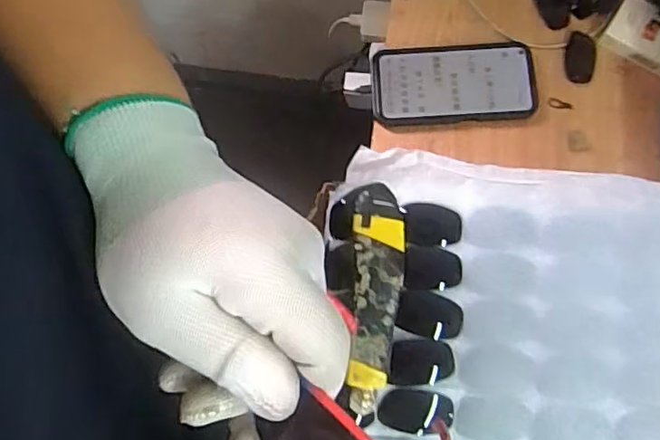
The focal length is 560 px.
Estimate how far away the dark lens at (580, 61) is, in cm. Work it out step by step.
Edges: (582, 32), (577, 85)
True size across the view: about 5.5 cm
Size in the image = sqrt((582 - 577)^2 + (85 - 32)^2) = 53 px
Distance = focal length * true size / size in the image = 560 * 5.5 / 53 = 58.1 cm
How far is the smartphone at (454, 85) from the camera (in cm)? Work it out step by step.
Edges: (371, 89), (536, 81)
True size across the view: about 17.0 cm
Size in the image = sqrt((536 - 371)^2 + (89 - 81)^2) = 165 px
Distance = focal length * true size / size in the image = 560 * 17.0 / 165 = 57.7 cm
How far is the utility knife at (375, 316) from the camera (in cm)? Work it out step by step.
Edges: (378, 184), (371, 418)
True size across the view: about 17.4 cm
Size in the image = sqrt((378 - 371)^2 + (418 - 184)^2) = 234 px
Distance = focal length * true size / size in the image = 560 * 17.4 / 234 = 41.6 cm
